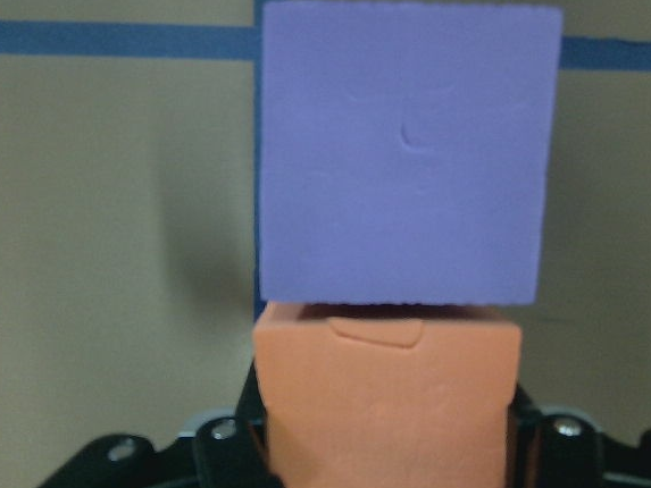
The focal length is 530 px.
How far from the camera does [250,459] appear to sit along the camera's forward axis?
9.7 cm

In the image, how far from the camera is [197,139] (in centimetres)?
16.7

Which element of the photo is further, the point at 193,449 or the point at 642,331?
the point at 642,331

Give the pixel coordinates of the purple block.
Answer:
(409, 149)

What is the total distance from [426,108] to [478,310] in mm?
50

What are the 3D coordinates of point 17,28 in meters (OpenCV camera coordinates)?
(-0.095, -0.067, 0.165)

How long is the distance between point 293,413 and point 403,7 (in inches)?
3.45

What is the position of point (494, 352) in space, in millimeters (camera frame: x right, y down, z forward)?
(37, 24, 116)

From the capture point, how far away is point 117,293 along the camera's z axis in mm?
171

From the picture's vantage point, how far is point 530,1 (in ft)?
0.530

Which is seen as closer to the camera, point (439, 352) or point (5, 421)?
point (439, 352)

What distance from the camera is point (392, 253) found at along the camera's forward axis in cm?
10.3

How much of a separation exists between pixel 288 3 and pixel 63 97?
0.102 m

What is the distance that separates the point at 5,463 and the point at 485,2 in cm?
21.5

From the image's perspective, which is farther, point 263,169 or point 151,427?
point 151,427

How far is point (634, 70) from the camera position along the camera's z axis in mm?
161

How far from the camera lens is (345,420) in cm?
11.9

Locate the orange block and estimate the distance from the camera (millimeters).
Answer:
[386,410], 118 millimeters

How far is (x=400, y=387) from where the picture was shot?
117mm
